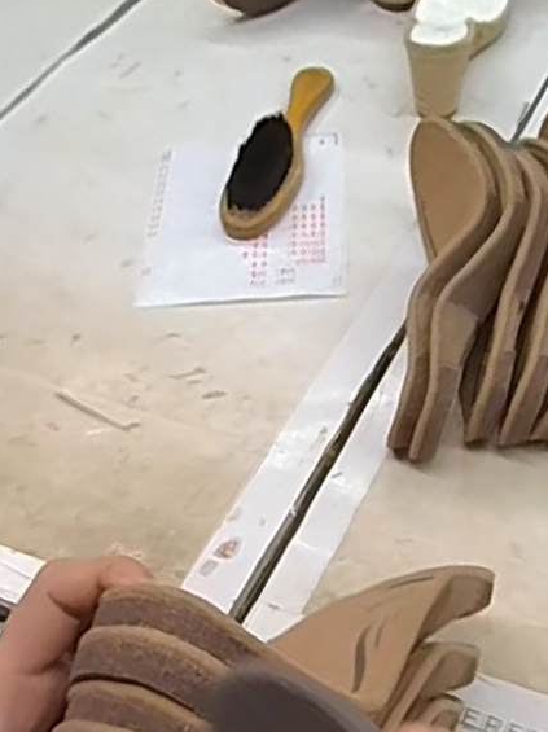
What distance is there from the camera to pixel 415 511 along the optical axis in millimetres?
479

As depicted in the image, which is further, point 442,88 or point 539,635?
point 442,88

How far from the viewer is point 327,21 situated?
899 mm

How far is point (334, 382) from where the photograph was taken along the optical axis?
0.55m

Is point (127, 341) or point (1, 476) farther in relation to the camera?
point (127, 341)

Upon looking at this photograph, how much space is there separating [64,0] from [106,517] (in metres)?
0.68

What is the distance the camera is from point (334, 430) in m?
0.52

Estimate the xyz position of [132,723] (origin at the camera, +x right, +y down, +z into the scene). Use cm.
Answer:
(-3.4, 8.4, 19.5)

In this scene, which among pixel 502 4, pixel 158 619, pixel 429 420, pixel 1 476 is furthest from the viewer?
pixel 502 4

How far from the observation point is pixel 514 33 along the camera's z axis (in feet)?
2.76

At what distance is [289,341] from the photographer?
0.59 metres

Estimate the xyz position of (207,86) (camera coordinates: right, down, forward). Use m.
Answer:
(-0.058, -0.244, 0.847)

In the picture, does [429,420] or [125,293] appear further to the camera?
[125,293]

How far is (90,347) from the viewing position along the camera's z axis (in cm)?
60.2

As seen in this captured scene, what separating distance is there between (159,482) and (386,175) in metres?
0.34

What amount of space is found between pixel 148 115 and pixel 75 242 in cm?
18.7

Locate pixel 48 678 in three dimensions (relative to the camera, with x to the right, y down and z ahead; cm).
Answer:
(-6.4, 8.7, 23.4)

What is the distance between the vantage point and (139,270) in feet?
2.15

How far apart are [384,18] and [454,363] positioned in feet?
1.71

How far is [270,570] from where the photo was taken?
46.0 cm

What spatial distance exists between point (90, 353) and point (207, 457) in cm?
13.4

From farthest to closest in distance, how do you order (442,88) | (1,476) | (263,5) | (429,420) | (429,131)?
(263,5)
(442,88)
(429,131)
(1,476)
(429,420)

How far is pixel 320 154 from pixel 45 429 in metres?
0.33
